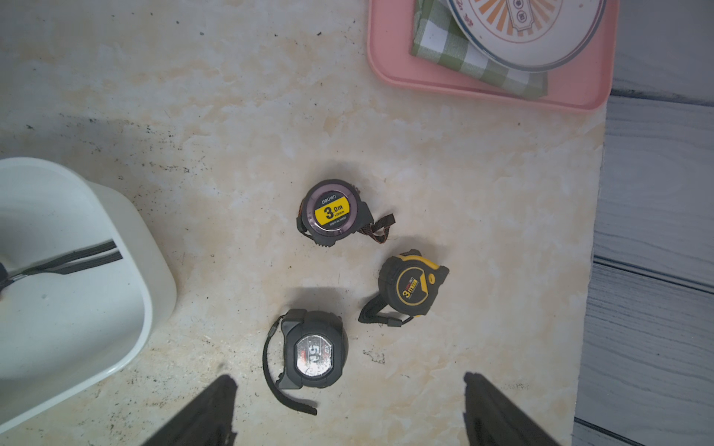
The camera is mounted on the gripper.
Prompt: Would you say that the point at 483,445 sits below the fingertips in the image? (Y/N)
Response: Y

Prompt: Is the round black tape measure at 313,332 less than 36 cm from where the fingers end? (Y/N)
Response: Y

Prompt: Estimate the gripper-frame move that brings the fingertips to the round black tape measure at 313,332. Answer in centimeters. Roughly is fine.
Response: 4 cm left / 10 cm down / 12 cm forward

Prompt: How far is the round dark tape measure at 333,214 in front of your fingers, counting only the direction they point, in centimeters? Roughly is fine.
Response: Around 16 cm

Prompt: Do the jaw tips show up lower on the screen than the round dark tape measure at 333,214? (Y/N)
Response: Y

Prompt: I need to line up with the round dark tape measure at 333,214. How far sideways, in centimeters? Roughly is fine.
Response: 2 cm left

